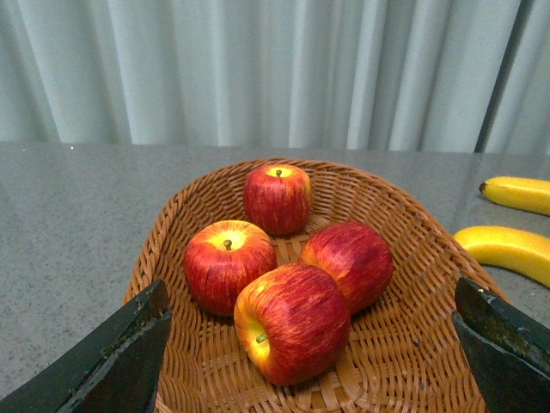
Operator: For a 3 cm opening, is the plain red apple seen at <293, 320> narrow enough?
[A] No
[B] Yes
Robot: A
